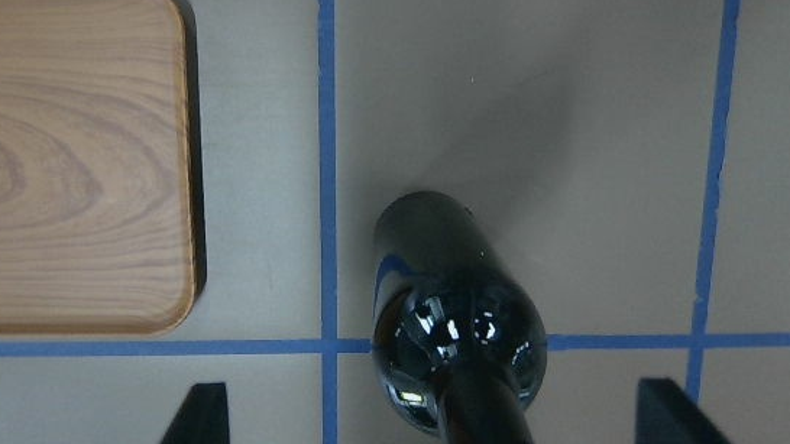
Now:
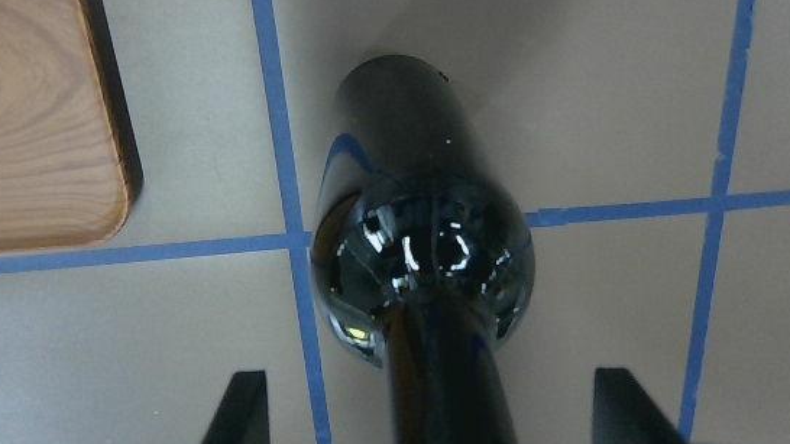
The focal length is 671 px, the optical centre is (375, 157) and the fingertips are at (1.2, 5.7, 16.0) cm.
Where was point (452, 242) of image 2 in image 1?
[486, 325]
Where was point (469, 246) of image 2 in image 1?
[499, 329]
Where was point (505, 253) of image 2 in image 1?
[525, 344]
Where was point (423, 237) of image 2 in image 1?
[464, 321]
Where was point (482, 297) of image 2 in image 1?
[511, 366]
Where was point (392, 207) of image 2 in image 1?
[439, 298]
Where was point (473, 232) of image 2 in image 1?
[502, 321]
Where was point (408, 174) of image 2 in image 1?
[449, 275]
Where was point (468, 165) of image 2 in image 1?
[497, 273]
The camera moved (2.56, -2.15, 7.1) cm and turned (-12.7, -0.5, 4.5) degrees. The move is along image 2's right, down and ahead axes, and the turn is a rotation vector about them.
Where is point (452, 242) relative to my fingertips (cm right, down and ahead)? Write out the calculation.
In image 1: (486, 325)
Lens distortion: small
Without the rotation = (486, 325) rotated by (12.7, 0.5, -4.5) degrees = (496, 164)
Disparity in y = 164 - 242 = -78 px
Pixels from centre = 164 - 157 = 7 px
Depth = (focal length * move down - pixels from centre * move ahead) / disparity = (671 * (-2.15) - 7 * 7.1) / (-78) = (-1442.65 - 49.7) / (-78) = -1492.35 / (-78) = 19.1 cm
Right of the camera = (x - centre x) * depth / focal length = (452 - 375) * 19.1 / 671 = 2.2 cm
Down from the camera = (y - centre y) * depth / focal length = (242 - 157) * 19.1 / 671 = 2.4 cm
From the fingertips = (right, down, depth) - fingertips = (2.2, 2.4, 19.1) - (1.2, 5.7, 16.0) = (1.0, -3.3, 3.1) cm
Would the fingertips close on that exact spot? no
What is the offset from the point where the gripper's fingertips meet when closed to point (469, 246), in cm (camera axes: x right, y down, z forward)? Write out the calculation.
In image 1: (499, 329)
Lens distortion: small
Without the rotation = (499, 329) rotated by (12.7, 0.5, -4.5) degrees = (508, 167)
Disparity in y = 167 - 246 = -79 px
Pixels from centre = 167 - 157 = 10 px
Depth = (focal length * move down - pixels from centre * move ahead) / disparity = (671 * (-2.15) - 10 * 7.1) / (-79) = (-1442.65 - 71) / (-79) = -1513.65 / (-79) = 19.2 cm
Right of the camera = (x - centre x) * depth / focal length = (469 - 375) * 19.2 / 671 = 2.7 cm
Down from the camera = (y - centre y) * depth / focal length = (246 - 157) * 19.2 / 671 = 2.5 cm
From the fingertips = (right, down, depth) - fingertips = (2.7, 2.5, 19.2) - (1.2, 5.7, 16.0) = (1.5, -3.2, 3.2) cm
Would the fingertips close on that exact spot? no
